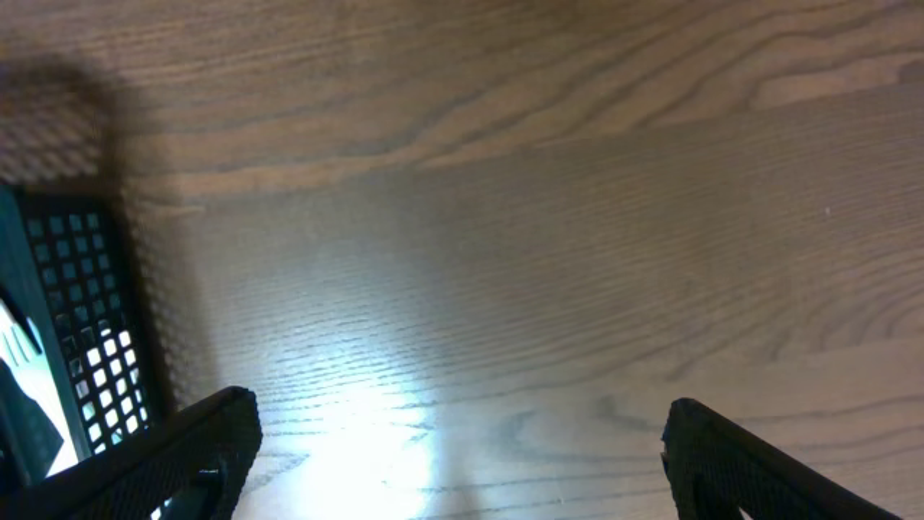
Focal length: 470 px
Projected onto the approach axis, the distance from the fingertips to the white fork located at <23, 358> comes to 16.1 centimeters.
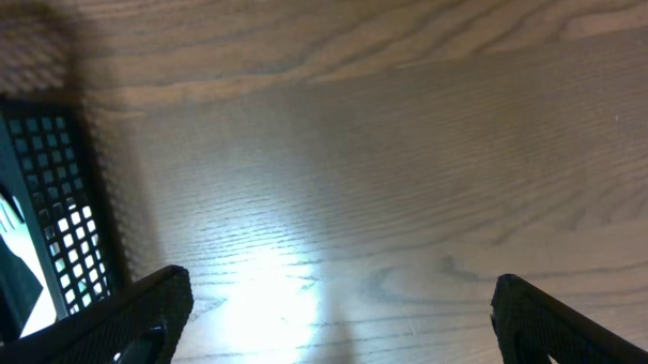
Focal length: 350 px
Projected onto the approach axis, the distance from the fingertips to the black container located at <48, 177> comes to 14.5 centimeters.
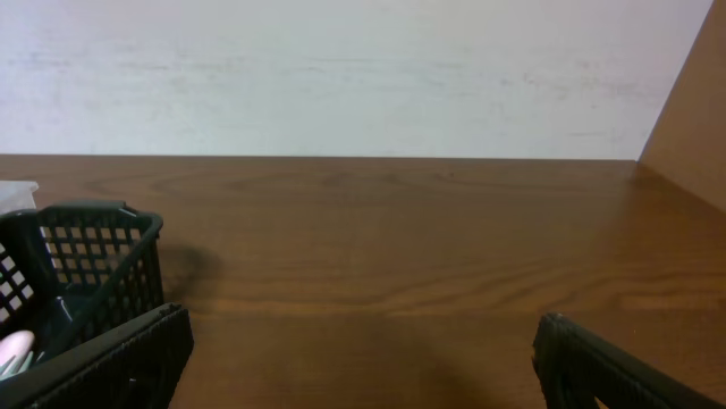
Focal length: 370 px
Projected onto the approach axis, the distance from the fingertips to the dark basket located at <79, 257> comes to 18.6 centimeters.
